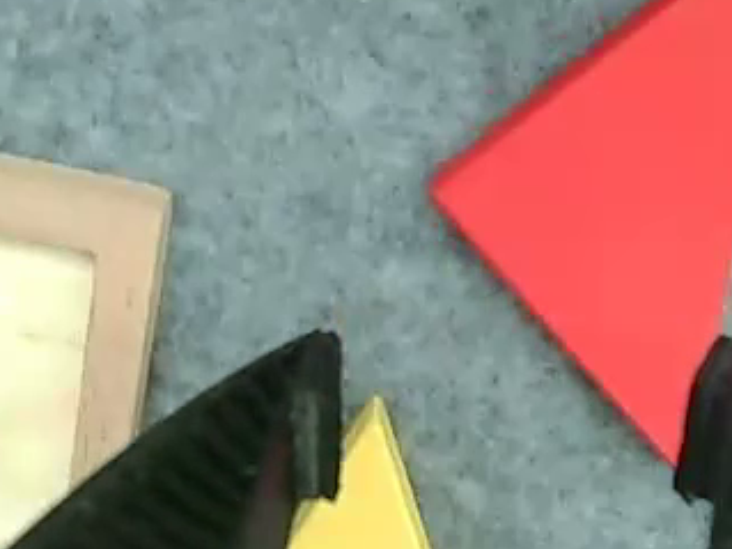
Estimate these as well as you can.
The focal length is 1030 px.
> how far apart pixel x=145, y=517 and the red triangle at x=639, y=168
In the real scene, pixel x=145, y=517 and the red triangle at x=639, y=168 are separated by 95 mm, point to point.
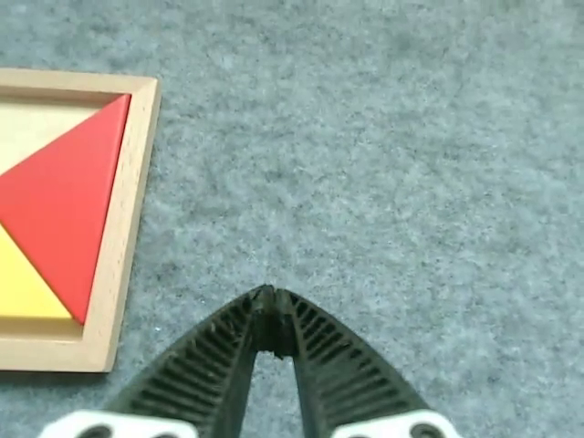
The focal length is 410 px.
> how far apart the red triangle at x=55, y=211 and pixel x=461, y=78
In the real scene, the red triangle at x=55, y=211 and pixel x=461, y=78 are separated by 190 mm, point to point.
